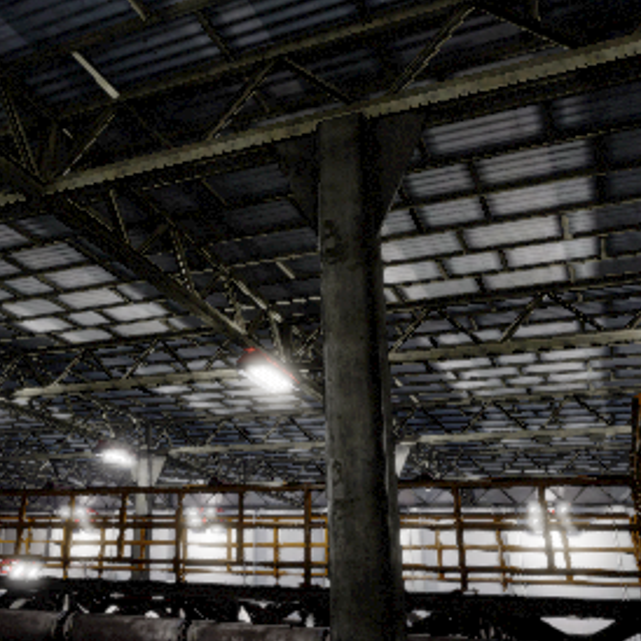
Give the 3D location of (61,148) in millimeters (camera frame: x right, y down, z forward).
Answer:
(-3314, -2204, 9009)

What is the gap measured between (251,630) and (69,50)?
7461 millimetres

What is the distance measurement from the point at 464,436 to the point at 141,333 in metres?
9.44

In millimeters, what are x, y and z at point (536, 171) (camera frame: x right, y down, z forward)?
(2684, -1953, 10119)

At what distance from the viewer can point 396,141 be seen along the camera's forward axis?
6667 mm

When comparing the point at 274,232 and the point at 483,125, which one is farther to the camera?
the point at 274,232

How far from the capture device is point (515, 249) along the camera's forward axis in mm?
12356

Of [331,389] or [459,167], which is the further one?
[459,167]

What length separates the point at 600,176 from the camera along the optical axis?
33.3 feet

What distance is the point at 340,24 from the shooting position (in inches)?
285

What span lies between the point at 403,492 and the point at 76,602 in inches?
1021

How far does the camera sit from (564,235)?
38.6 feet

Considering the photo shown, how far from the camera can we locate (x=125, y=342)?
632 inches

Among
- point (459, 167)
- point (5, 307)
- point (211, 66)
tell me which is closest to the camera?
point (211, 66)

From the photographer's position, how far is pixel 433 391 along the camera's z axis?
20604 millimetres

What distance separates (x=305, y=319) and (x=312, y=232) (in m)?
3.62

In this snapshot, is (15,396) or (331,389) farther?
(15,396)

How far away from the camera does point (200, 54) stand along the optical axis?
296 inches

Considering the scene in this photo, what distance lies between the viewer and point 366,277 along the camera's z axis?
20.2ft

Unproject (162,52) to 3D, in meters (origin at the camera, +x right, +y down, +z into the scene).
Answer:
(-1.66, -2.80, 7.43)

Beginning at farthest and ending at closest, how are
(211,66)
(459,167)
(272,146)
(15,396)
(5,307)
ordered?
(15,396), (5,307), (459,167), (211,66), (272,146)

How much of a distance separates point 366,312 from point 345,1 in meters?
3.06

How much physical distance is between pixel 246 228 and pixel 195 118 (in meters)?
2.96
